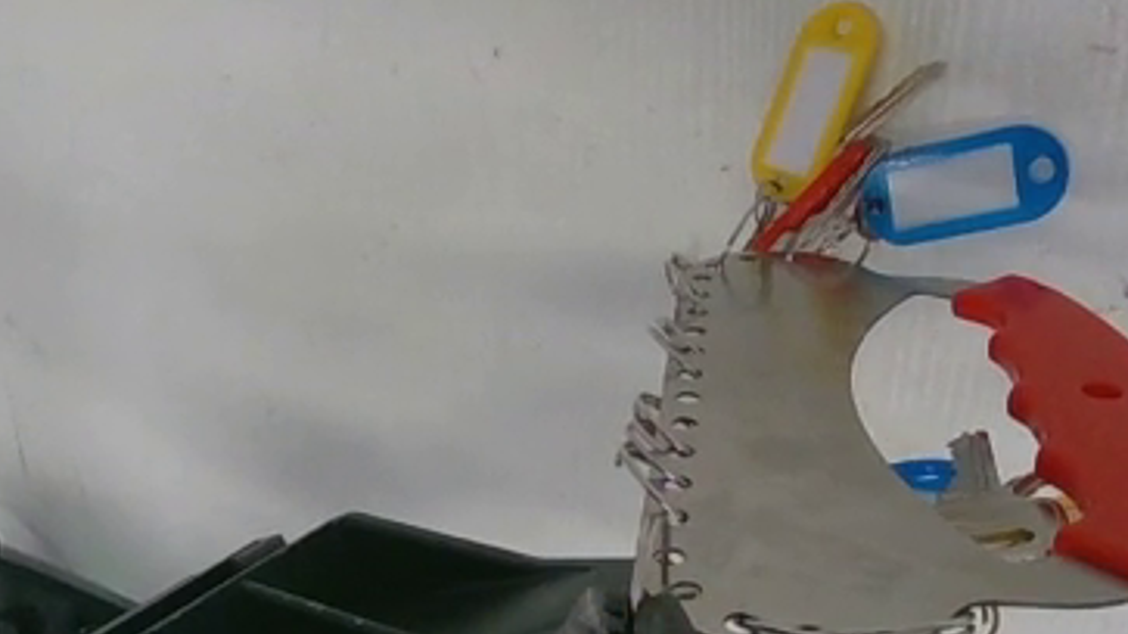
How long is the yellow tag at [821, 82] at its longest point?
~0.048 metres
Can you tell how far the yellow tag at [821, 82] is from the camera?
~0.295 metres
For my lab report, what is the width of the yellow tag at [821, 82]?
~0.019 metres
